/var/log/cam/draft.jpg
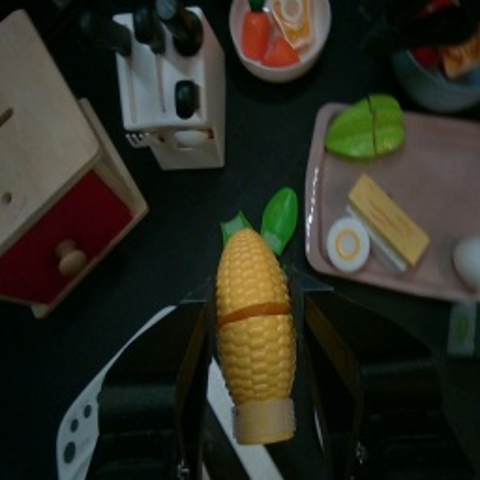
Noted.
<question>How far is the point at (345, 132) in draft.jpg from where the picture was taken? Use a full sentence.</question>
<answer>Measured from the camera, the point at (345, 132) in draft.jpg is 29.4 cm away.</answer>
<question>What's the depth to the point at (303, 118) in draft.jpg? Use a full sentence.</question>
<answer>In camera coordinates, the point at (303, 118) in draft.jpg has a depth of 33.4 cm.</answer>
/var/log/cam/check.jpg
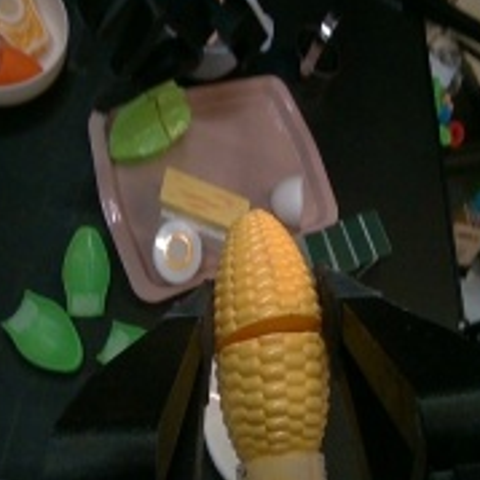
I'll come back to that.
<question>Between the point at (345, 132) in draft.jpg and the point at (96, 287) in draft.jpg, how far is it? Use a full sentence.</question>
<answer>The vector from the point at (96, 287) in draft.jpg to the point at (345, 132) in draft.jpg has a length of 28.8 cm.</answer>
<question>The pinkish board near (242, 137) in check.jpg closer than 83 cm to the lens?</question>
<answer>Yes</answer>
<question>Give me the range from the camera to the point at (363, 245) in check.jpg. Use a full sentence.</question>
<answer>The image puts the point at (363, 245) in check.jpg at a depth of 36.2 cm.</answer>
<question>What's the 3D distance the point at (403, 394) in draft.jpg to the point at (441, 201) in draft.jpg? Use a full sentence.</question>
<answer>As the crow flies, the point at (403, 394) in draft.jpg to the point at (441, 201) in draft.jpg is 29.1 cm.</answer>
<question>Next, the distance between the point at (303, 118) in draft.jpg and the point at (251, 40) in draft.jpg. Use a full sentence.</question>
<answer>As the crow flies, the point at (303, 118) in draft.jpg to the point at (251, 40) in draft.jpg is 8.8 cm.</answer>
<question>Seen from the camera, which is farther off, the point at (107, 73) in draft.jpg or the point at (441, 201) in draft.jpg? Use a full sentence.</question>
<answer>For the point at (107, 73) in draft.jpg versus the point at (441, 201) in draft.jpg, the deeper object is the point at (107, 73) in draft.jpg.</answer>
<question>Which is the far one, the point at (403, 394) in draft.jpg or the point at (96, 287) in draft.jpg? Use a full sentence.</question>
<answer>In terms of distance to the camera, between the point at (403, 394) in draft.jpg and the point at (96, 287) in draft.jpg the larger belongs to the point at (96, 287) in draft.jpg.</answer>
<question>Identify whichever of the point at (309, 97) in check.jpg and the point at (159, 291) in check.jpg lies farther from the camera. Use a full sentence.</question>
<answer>Between the point at (309, 97) in check.jpg and the point at (159, 291) in check.jpg, the object deeper in the scene is the point at (309, 97) in check.jpg.</answer>
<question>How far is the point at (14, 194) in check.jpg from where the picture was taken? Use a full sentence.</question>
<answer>The range from the camera to the point at (14, 194) in check.jpg is 31.9 cm.</answer>
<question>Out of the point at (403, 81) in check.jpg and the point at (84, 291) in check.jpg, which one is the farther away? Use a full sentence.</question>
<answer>Comparing the point at (403, 81) in check.jpg with the point at (84, 291) in check.jpg, the object at greater depth is the point at (403, 81) in check.jpg.</answer>
